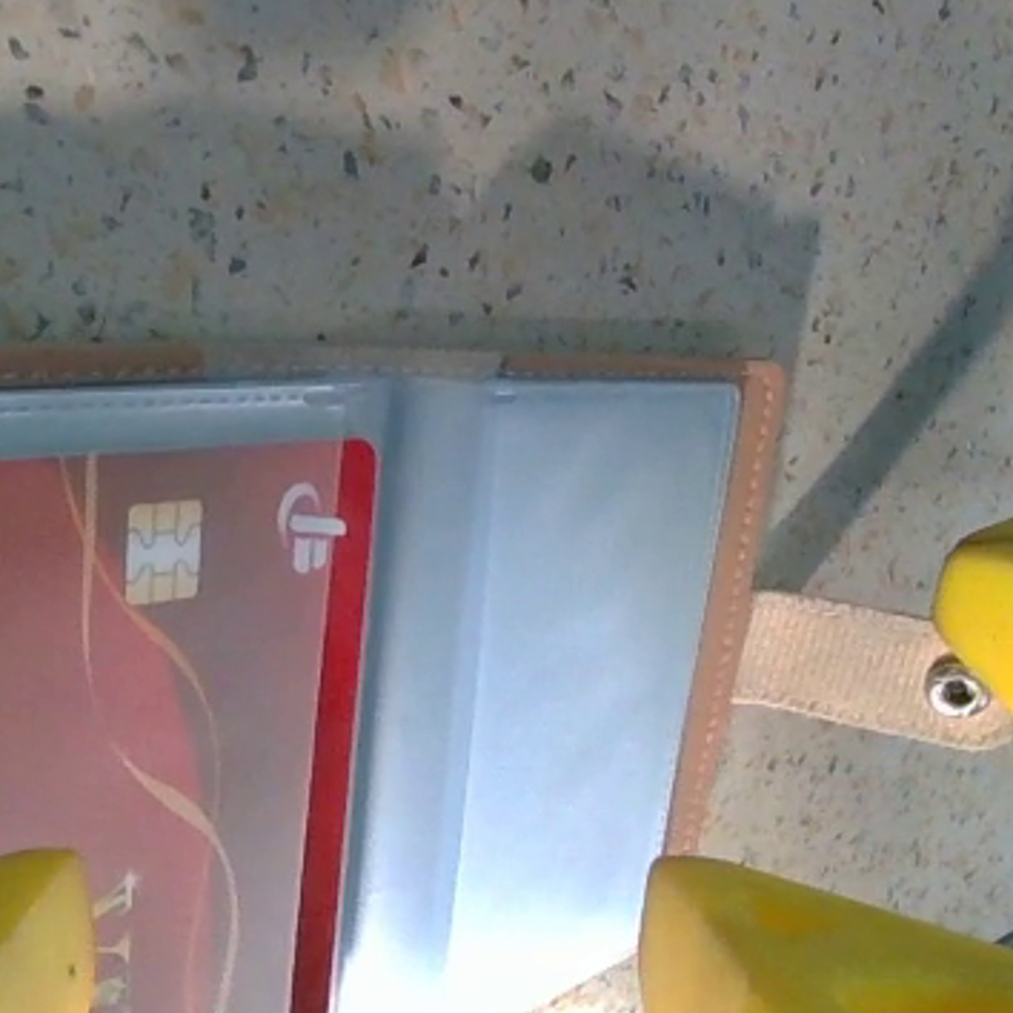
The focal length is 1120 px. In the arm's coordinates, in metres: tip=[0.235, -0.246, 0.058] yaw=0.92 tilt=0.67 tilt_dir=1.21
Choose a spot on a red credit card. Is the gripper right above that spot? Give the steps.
Red credit card: at (124, 711)
Going straight down, the gripper lands at: (163, 743)
Gap right in the picture: about -0.004 m
Gap up in the picture: about 0.006 m
Picture right, in the arm's axes = (cos(yaw), sin(yaw)) = (cos(0.92), sin(0.92)) = (0.606, 0.796)
Picture up, in the arm's axes = (-sin(yaw), cos(yaw)) = (-0.796, 0.606)
Move = gap right * picture right + gap up * picture up = -0.004 * (0.606, 0.796) + 0.006 * (-0.796, 0.606) = (-0.007, 0.000) m
Target = tip + move = (0.235, -0.246) + (-0.007, 0.000) = (0.228, -0.246) m
Distance to move = sqrt((-0.007)^2 + 0.000^2) = 0.007 m
Lined up (within 0.02 m)? 0.007 < 0.02, so yes
